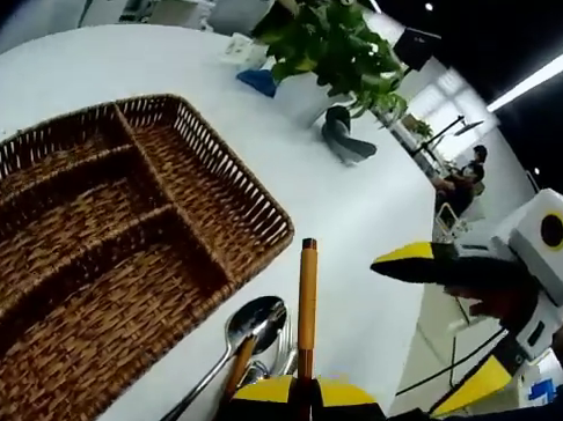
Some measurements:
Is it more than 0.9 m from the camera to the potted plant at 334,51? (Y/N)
N

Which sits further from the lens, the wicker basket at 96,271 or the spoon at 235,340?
spoon

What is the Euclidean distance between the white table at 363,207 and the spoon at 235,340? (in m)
0.397

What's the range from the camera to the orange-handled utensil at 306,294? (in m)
0.111

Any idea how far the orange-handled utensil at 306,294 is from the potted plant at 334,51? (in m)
0.471

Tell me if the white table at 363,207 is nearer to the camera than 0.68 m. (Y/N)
Y

